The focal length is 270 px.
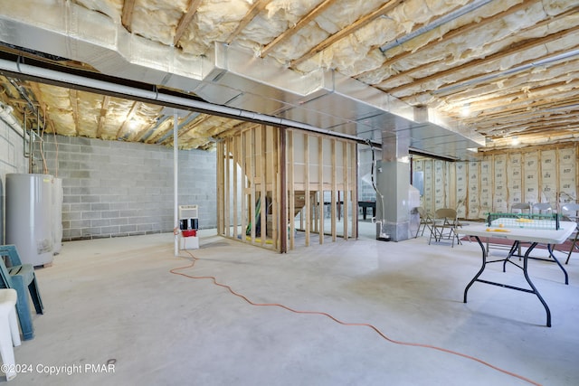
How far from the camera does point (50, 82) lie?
2680 mm

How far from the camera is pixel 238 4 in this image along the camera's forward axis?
1.96 m

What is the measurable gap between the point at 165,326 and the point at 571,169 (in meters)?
10.5

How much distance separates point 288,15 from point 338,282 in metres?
2.74

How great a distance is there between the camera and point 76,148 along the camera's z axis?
6234mm

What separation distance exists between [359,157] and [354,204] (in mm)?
4257

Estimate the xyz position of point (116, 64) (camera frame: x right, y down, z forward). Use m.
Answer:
(-1.47, -1.09, 2.28)

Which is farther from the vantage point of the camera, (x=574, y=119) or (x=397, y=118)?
(x=574, y=119)

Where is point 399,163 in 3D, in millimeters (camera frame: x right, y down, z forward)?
(2413, -655, 5895)

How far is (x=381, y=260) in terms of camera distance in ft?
13.7

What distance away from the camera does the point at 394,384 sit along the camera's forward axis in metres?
1.50

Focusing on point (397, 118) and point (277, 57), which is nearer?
point (277, 57)

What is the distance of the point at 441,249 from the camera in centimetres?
493

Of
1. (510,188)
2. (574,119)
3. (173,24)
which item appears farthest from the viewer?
(510,188)

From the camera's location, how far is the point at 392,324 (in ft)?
7.15

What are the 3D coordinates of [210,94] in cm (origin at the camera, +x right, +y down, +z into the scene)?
(-89, -111, 303)

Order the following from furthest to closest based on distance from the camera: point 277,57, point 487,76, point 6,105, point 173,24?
point 6,105
point 487,76
point 277,57
point 173,24

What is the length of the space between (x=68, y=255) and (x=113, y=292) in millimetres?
2639

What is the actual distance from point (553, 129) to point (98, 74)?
869 centimetres

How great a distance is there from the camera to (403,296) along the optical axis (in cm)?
277

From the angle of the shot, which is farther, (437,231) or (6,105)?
(437,231)

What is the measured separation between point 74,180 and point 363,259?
6566 mm

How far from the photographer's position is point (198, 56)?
2.63 metres
